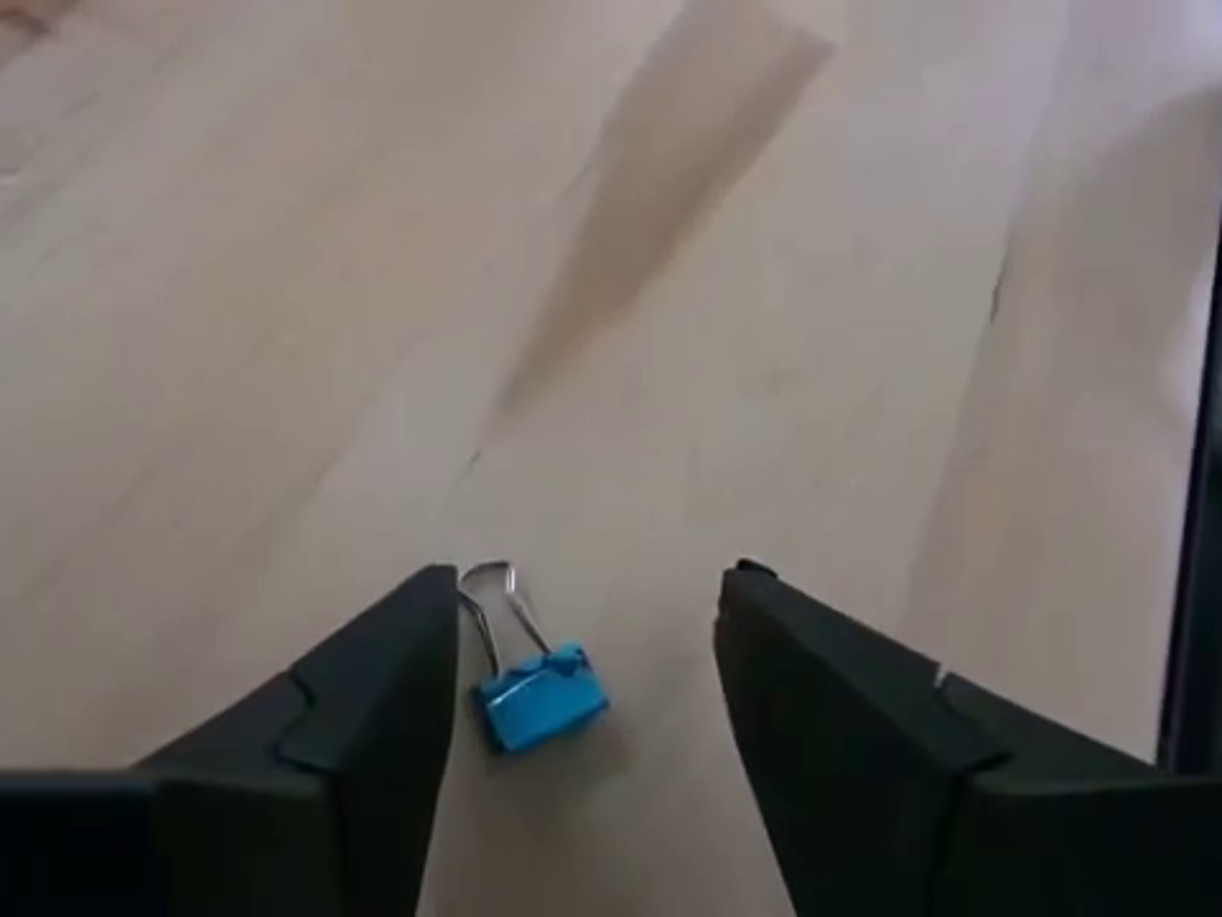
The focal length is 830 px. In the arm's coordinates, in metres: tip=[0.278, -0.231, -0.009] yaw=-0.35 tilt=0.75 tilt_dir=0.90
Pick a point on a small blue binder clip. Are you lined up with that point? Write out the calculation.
Small blue binder clip: pixel (538, 694)
Spot straight below the gripper: (578, 621)
Offset right in the image ≈ -0.007 m
Offset up in the image ≈ -0.011 m
Image right, in the arm's axes = (cos(yaw), sin(yaw)) = (cos(-0.35), sin(-0.35)) = (0.939, -0.343)
Image up, in the arm's axes = (-sin(yaw), cos(yaw)) = (0.343, 0.939)
Move = offset right * image right + offset up * image up = -0.007 * (0.939, -0.343) + (-0.011) * (0.343, 0.939) = (-0.010, -0.008) m
Target = tip + move = (0.278, -0.231) + (-0.010, -0.008) = (0.268, -0.239) m
Distance to move = sqrt((-0.010)^2 + (-0.008)^2) = 0.013 m
Lined up (within 0.02 m)? 0.013 < 0.02, so yes
